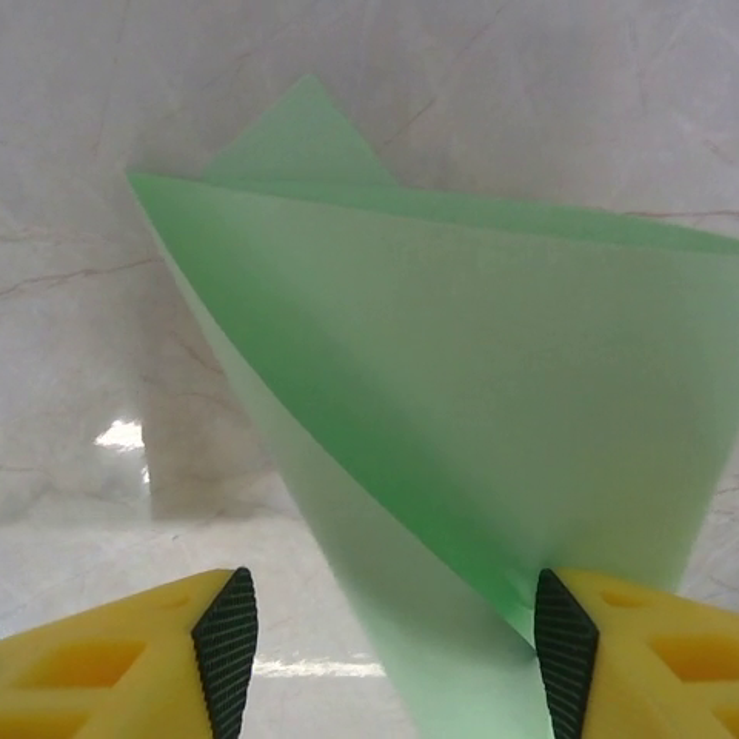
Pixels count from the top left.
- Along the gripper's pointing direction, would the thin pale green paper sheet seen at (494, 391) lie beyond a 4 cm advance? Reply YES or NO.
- NO
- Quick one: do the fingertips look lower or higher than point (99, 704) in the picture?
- higher
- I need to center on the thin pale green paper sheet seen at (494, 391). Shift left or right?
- right
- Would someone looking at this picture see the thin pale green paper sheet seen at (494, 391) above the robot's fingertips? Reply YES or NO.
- YES
